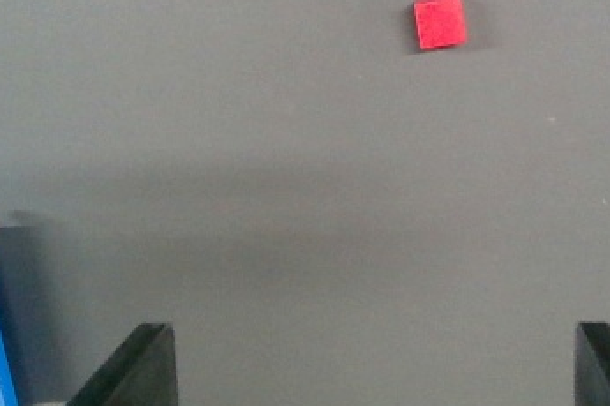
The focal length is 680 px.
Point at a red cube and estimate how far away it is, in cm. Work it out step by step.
Location: (439, 16)
Edges: (417, 25), (464, 18)
Span in pixels = sqrt((464 - 417)**2 + (25 - 18)**2) = 48 px
True span ~ 3.7 cm
Depth = focal length * true span / span in pixels = 680 * 3.7 / 48 = 52.4 cm
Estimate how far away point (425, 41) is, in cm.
54.1
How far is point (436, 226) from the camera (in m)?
0.588
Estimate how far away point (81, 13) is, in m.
0.563
